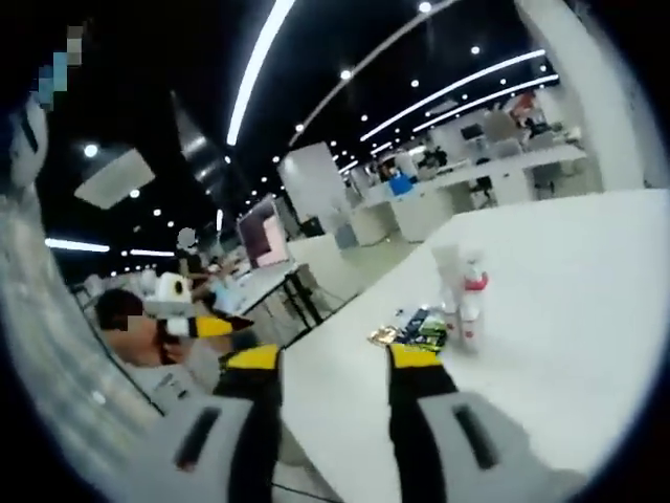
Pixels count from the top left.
i need the depth for point (x=275, y=315)
(in metres) Round it. Just the number.
1.9

Estimate the camera's range to point (x=452, y=210). (in metres) Round it. Just the number.
2.6

Estimate how far from the lens point (x=291, y=137) is. (in metres) Round it. Just the number.
4.1

